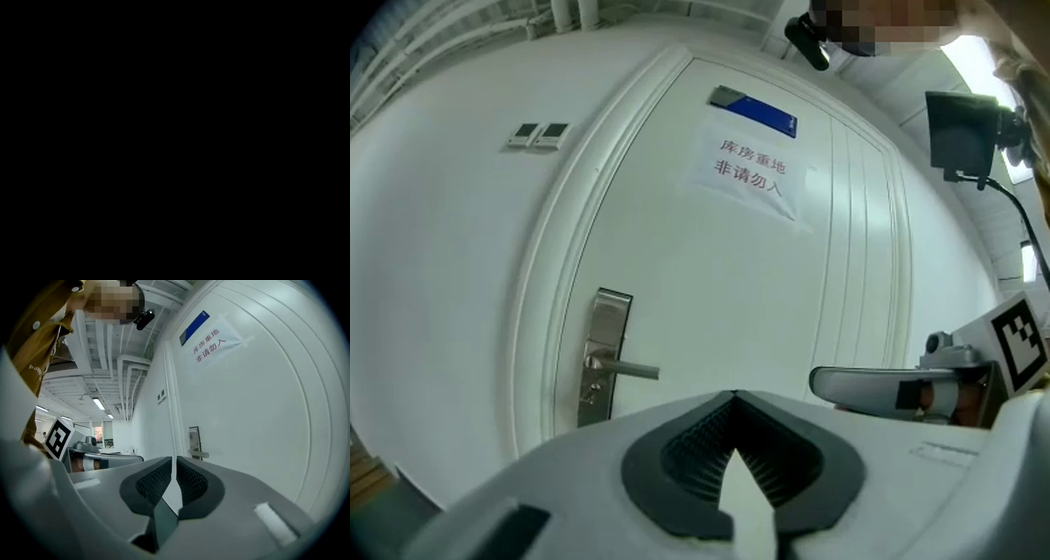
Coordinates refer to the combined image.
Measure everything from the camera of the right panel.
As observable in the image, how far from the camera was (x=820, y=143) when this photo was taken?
53.3cm

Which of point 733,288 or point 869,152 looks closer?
point 733,288

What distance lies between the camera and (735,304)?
41.5 centimetres

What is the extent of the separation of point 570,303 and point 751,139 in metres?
0.61

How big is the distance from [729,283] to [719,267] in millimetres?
39

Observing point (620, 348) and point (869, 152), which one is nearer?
point (620, 348)

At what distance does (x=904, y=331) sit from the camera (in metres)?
0.46

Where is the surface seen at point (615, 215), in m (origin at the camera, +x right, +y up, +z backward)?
(-0.180, 0.138, -0.413)

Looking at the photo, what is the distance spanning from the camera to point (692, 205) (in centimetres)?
43.7

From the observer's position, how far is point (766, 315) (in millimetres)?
420

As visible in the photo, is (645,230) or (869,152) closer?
(645,230)

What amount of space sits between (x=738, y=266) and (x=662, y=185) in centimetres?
25.4

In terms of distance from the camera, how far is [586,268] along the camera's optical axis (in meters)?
0.39

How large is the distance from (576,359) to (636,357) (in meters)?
0.13

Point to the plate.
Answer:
[608, 358]

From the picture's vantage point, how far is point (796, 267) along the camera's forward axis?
0.45 meters

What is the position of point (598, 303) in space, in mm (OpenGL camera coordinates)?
(-202, -43, -375)

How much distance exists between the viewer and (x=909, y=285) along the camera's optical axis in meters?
0.49
